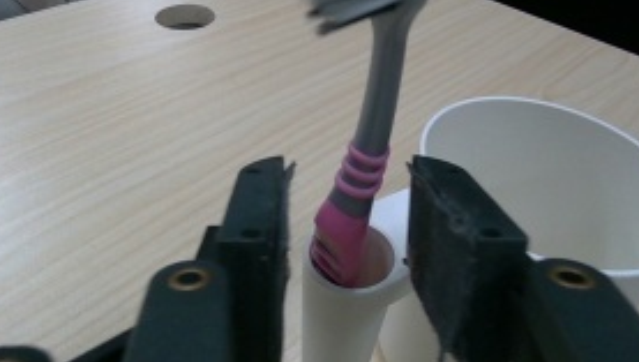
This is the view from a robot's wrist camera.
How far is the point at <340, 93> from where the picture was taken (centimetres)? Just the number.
34.4
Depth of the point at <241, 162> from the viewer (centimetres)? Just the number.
28.2
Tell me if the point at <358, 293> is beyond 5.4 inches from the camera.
no
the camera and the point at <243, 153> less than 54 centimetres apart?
yes
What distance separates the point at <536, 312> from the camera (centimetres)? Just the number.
6.6
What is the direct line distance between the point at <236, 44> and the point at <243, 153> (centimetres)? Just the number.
13.3
